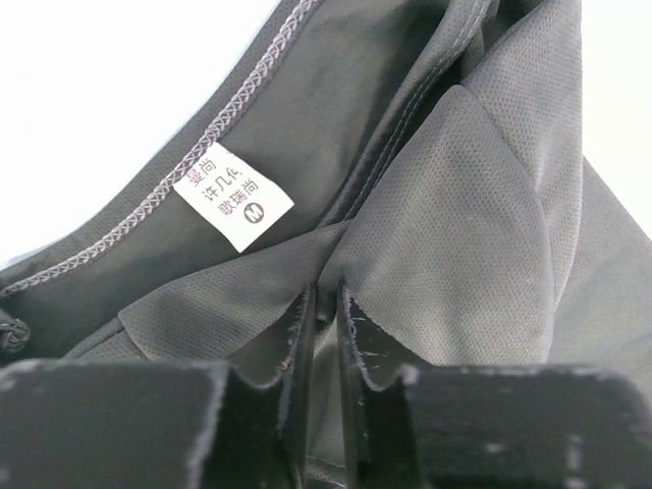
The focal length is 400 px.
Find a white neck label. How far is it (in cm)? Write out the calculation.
Position in the image: (233, 197)
Endpoints: (198, 161), (268, 228)
Size in pixels = √((268 - 198)² + (228 - 161)²) = 97 px
Actual size ≈ 3.0 cm
Distance from the camera = focal length · actual size / size in pixels = 400 · 3.0 / 97 = 12.4 cm
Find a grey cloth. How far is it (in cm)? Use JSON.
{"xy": [458, 205], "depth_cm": 13.9}
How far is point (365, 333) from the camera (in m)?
0.098
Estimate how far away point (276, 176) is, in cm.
13.3
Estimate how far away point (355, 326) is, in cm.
10.3
